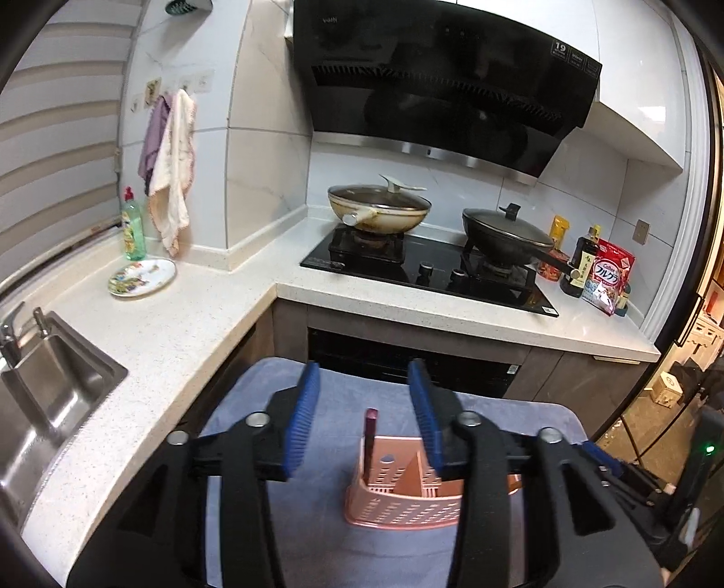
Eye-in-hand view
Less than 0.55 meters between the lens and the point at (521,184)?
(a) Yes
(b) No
b

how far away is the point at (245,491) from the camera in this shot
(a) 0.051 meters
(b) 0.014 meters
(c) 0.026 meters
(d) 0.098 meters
a

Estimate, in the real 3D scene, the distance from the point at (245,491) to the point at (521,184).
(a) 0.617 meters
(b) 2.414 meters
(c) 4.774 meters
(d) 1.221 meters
d

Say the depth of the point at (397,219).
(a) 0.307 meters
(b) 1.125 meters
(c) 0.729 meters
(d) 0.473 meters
c

